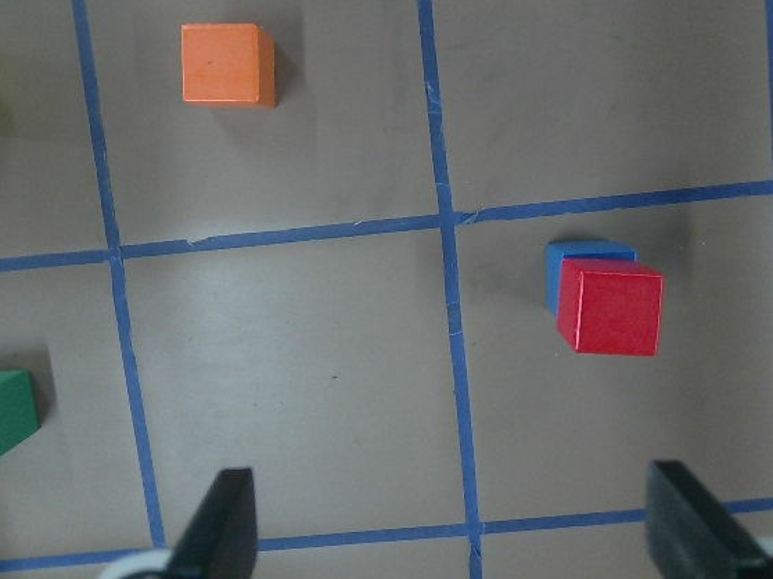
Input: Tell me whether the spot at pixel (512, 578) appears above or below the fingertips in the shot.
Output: In the shot, the spot at pixel (512, 578) is below the fingertips.
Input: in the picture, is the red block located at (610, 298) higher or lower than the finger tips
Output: In the picture, the red block located at (610, 298) appears higher than the finger tips.
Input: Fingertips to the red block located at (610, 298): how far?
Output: Around 9.3 inches, I'd say.
